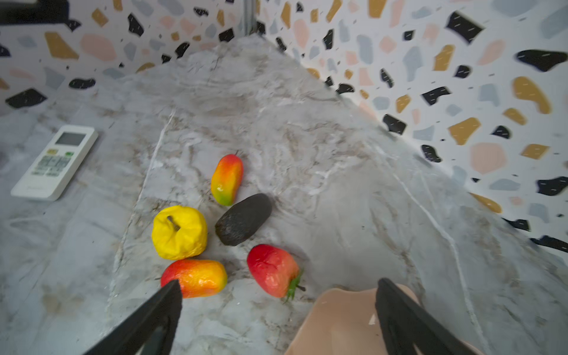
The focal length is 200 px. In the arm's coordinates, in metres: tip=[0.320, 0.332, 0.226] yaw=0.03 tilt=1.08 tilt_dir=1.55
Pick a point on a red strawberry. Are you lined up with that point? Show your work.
Red strawberry: at (273, 266)
Where the gripper would land if lowered vertically: (261, 311)
Error right in the image ≈ 0.011 m
Error up in the image ≈ 0.043 m
Image right, in the arm's axes = (cos(yaw), sin(yaw)) = (cos(0.03), sin(0.03)) = (1.000, 0.030)
Image up, in the arm's axes = (-sin(yaw), cos(yaw)) = (-0.030, 1.000)
Move = error right × image right + error up × image up = 0.011 × (1.000, 0.030) + 0.043 × (-0.030, 1.000) = (0.010, 0.043) m
Goal = tip + move = (0.320, 0.332) + (0.010, 0.043) = (0.330, 0.375) m
Distance to move = √(0.010² + 0.043²) = 0.044 m
Lined up (within 0.02 m)? 0.044 ≥ 0.02, so no
